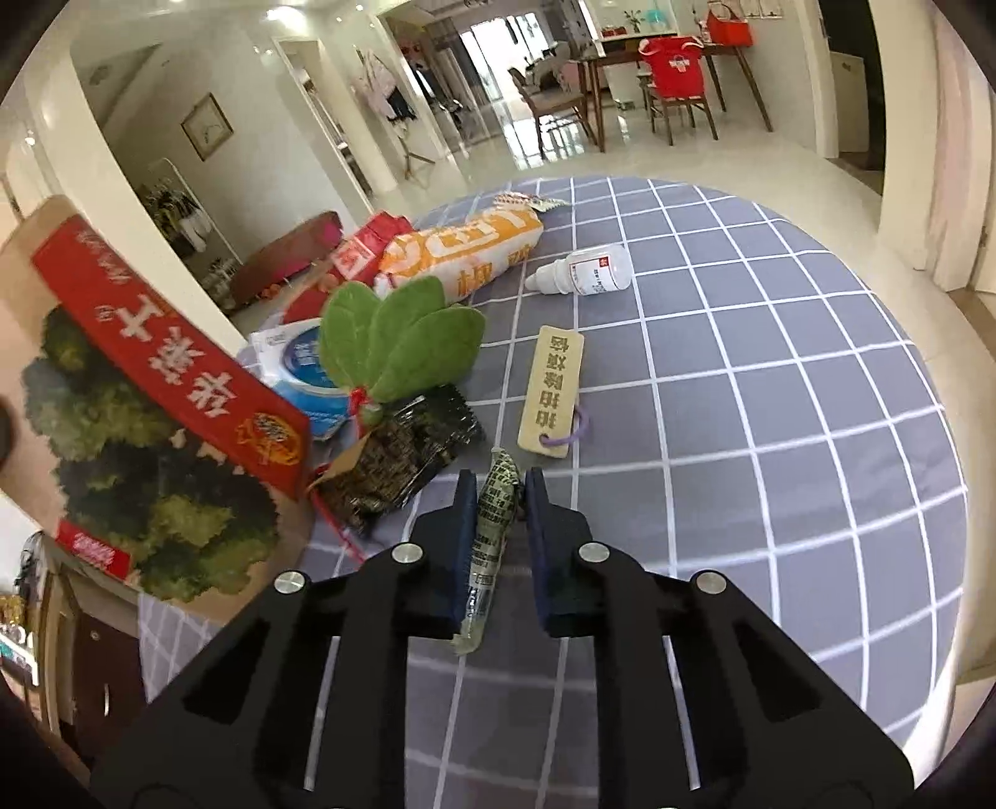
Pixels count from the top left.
1. A crop window is centered on the wooden tag at (551,392). To re-center it on the dark snack packet at (399,460), which way should it slide, left or right?
left
2. To slide the dark snack packet at (399,460) away from the wooden tag at (551,392), which way do I push it, right or left, from the camera's view?
left
3. Rejecting the object shown higher in the frame, which of the small white bottle at (586,274) or the dark snack packet at (399,460) would be chosen?
the dark snack packet
